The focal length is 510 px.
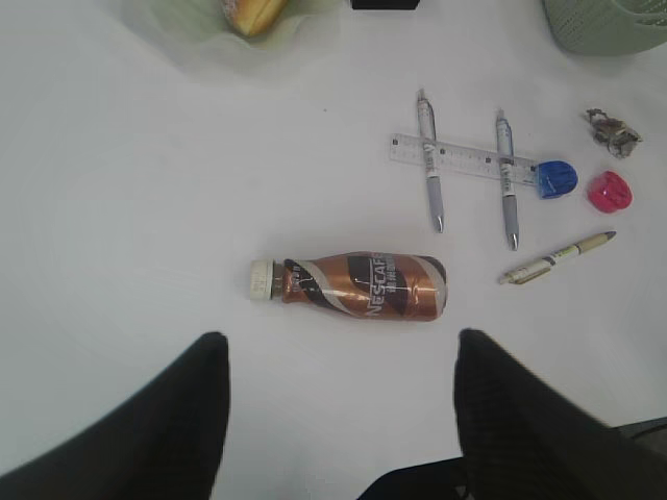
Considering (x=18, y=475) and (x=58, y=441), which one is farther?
(x=58, y=441)

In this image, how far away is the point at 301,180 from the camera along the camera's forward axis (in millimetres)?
476

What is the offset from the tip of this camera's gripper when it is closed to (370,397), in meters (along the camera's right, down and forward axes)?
(0.029, 0.112, 0.327)

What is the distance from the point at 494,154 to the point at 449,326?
0.182m

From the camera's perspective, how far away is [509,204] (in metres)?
0.513

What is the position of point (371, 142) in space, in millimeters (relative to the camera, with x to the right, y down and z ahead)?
(36, -89, 502)

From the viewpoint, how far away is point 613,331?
51.7 centimetres

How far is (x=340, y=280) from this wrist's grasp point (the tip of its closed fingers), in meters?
0.293

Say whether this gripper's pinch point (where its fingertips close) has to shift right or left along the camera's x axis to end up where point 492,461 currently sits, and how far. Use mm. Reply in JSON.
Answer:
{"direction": "right", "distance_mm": 28}

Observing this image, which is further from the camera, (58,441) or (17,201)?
(17,201)

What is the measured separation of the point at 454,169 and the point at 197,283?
27.0 centimetres

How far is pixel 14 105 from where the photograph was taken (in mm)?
435

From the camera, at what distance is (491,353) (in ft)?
0.343

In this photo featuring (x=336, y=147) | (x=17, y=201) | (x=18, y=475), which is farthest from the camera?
(x=336, y=147)

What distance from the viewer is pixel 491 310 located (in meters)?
0.492

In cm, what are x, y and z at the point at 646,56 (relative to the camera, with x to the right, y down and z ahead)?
(36.6, -20.7, 60.6)

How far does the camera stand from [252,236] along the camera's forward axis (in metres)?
0.454

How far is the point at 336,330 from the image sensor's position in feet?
1.487

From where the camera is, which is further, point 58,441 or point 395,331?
point 395,331

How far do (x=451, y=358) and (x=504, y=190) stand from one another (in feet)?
0.581

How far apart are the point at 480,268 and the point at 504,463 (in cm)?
42.2

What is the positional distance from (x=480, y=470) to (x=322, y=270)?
31.6cm

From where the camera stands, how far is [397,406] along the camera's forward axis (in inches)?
17.78

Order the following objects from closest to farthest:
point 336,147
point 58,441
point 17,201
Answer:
point 58,441 < point 17,201 < point 336,147

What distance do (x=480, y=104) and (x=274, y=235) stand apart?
0.857 ft

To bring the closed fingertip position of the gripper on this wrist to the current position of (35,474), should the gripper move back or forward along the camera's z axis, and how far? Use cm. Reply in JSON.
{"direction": "back", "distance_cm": 5.5}

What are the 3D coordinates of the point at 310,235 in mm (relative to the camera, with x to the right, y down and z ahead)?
(-23, 3, 466)
